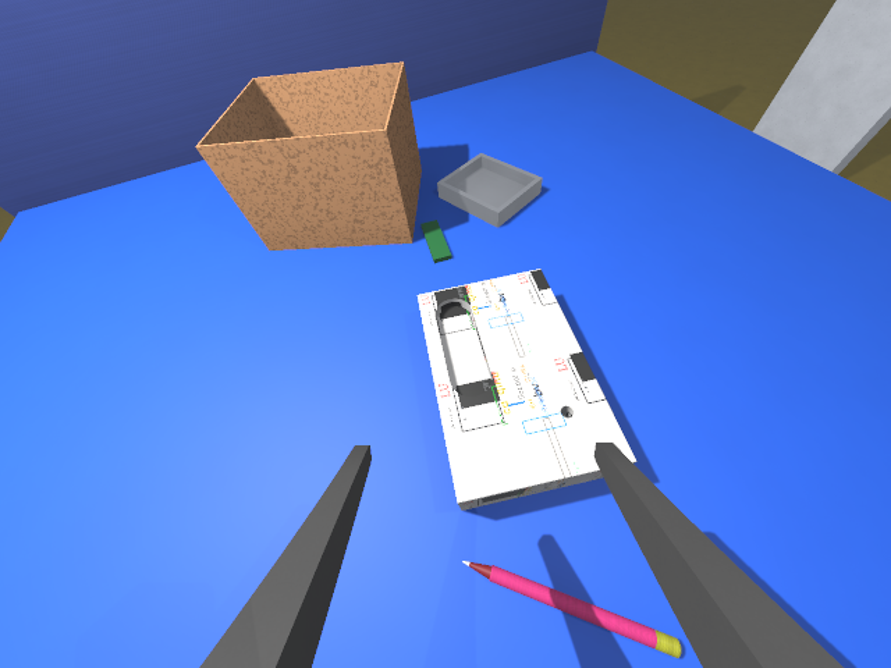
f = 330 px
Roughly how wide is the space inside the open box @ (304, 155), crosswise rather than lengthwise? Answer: Approx. 16.2 centimeters
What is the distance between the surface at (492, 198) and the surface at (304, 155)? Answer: Approx. 23.8 centimeters
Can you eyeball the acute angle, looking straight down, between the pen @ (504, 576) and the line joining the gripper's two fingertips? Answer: Approx. 19°
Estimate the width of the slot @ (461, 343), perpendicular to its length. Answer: Approx. 3.4 centimeters
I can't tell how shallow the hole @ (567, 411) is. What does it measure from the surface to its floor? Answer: Approx. 1.7 centimeters
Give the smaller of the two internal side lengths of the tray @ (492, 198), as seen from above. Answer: Approx. 7.8 centimeters
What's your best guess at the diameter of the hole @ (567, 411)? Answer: Approx. 0.9 centimeters
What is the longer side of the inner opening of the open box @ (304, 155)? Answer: Approx. 19.2 centimeters
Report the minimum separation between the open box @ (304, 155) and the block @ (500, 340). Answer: Approx. 12.9 centimeters
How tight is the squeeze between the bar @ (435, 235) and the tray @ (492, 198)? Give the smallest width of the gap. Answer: Approx. 4.2 centimeters
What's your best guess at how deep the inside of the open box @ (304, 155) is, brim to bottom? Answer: Approx. 13.7 centimeters
